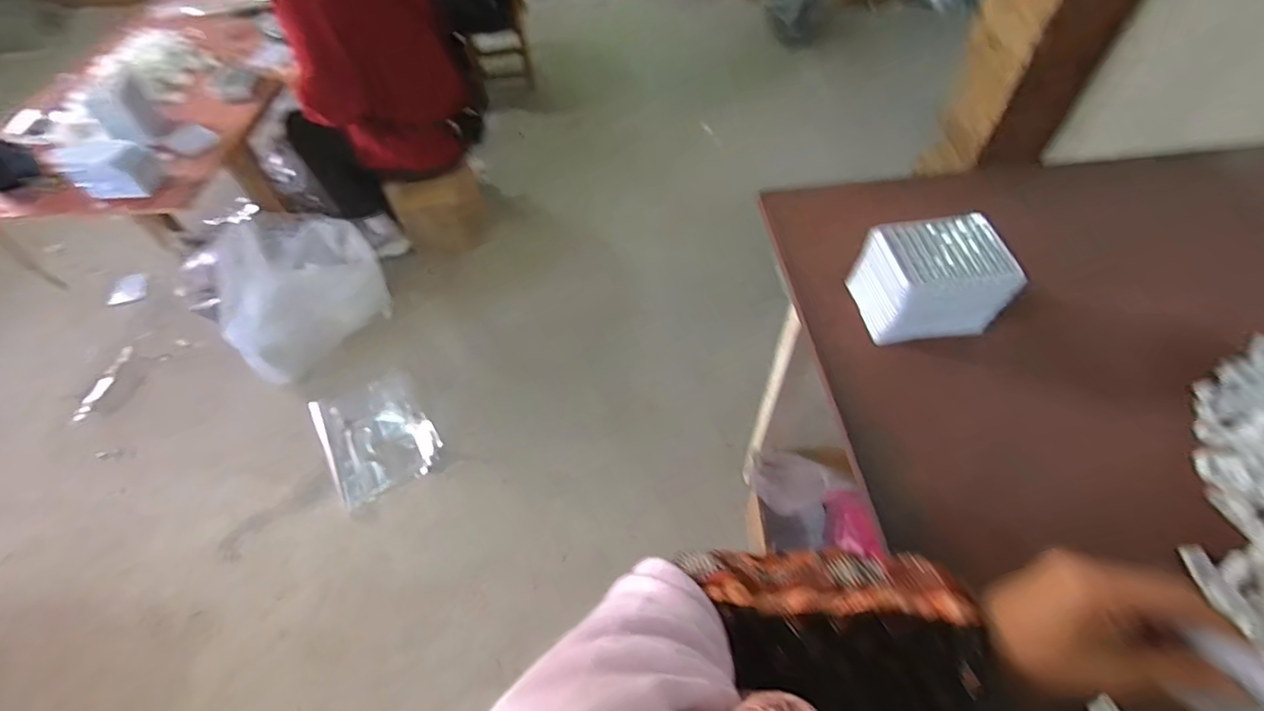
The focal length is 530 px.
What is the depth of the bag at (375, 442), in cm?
139.7
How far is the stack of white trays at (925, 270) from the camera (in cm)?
60.3
